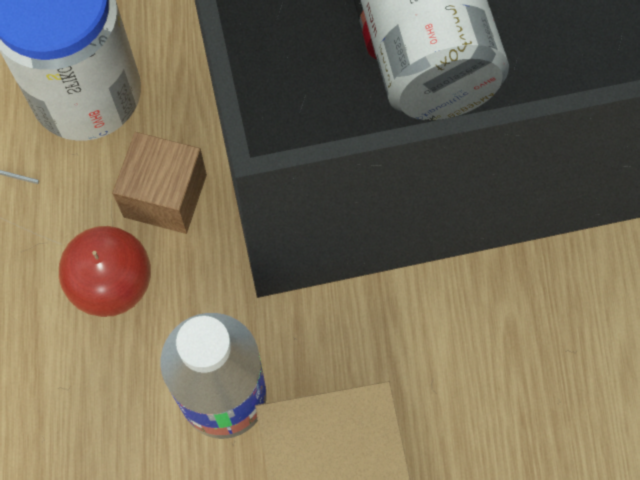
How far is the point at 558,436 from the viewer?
0.757 meters

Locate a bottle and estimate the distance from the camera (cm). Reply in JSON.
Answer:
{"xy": [214, 374], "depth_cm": 64.0}

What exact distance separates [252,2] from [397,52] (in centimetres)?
21.3

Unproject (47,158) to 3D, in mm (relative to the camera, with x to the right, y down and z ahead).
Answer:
(-205, -61, 827)

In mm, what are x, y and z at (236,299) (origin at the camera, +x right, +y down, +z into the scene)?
(-60, 43, 790)

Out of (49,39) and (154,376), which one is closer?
(49,39)

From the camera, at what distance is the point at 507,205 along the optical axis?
0.721 m

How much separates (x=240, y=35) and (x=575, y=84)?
0.862 ft

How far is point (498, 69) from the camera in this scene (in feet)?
2.301

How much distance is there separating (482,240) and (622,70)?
0.627 ft

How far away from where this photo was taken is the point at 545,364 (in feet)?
2.539

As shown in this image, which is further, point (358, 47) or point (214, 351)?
point (358, 47)

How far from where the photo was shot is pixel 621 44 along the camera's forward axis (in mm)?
858

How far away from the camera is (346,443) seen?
701 millimetres

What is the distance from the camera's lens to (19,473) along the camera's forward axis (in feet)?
2.451

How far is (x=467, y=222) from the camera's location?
28.94 inches

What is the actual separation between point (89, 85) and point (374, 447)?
31.2 centimetres

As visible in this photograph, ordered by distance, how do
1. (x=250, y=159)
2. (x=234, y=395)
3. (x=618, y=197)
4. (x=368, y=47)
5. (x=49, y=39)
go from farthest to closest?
(x=368, y=47) > (x=618, y=197) > (x=49, y=39) > (x=234, y=395) > (x=250, y=159)
